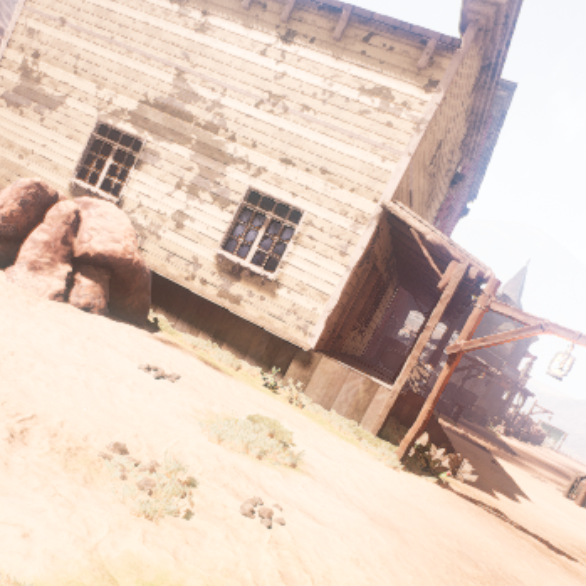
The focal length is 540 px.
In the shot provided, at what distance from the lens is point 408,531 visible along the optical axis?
5663 mm

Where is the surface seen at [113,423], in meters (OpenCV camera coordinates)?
(-1.57, 1.14, 4.44)

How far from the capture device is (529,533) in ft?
28.8

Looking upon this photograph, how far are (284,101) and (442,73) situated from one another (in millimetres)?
3008

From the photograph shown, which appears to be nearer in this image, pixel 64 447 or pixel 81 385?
pixel 64 447

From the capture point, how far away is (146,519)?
3.17 metres

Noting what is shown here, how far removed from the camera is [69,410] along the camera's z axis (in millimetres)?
4256

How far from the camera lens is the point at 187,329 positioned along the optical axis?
11309 millimetres

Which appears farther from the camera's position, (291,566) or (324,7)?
(324,7)

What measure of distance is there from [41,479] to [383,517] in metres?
3.90

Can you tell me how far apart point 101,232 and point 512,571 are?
7893 mm

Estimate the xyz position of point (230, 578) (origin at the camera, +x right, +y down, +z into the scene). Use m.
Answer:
(-0.37, 1.69, 2.99)

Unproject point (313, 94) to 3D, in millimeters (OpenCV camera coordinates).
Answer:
(335, -3859, 11241)

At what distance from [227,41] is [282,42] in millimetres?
1208

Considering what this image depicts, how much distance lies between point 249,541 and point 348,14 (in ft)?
34.1

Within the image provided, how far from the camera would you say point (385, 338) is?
2528 centimetres

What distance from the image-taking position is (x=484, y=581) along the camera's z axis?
17.2 feet

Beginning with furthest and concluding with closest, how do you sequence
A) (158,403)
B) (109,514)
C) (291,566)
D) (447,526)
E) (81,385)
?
1. (447,526)
2. (158,403)
3. (81,385)
4. (291,566)
5. (109,514)

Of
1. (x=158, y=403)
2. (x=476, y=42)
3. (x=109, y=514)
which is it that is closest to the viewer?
(x=109, y=514)

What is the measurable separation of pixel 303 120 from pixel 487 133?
54.0 feet

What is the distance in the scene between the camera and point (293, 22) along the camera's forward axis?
37.9ft

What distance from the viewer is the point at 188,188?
38.0ft

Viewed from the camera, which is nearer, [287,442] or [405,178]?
[287,442]
